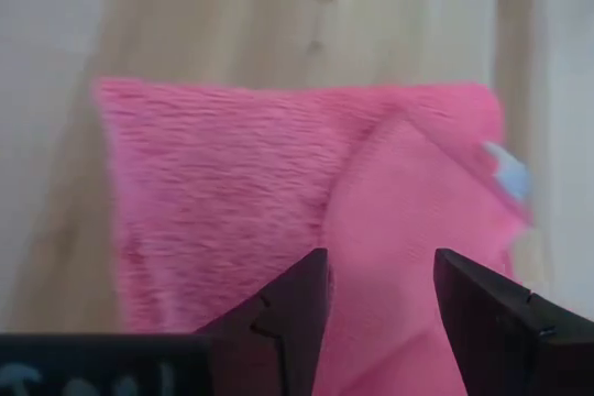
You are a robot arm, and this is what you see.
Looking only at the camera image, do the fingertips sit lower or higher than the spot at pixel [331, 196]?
lower

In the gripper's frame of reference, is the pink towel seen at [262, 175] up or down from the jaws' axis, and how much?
2.3 cm up

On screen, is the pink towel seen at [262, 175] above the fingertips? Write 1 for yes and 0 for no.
1

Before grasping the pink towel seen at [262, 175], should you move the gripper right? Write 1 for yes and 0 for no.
0

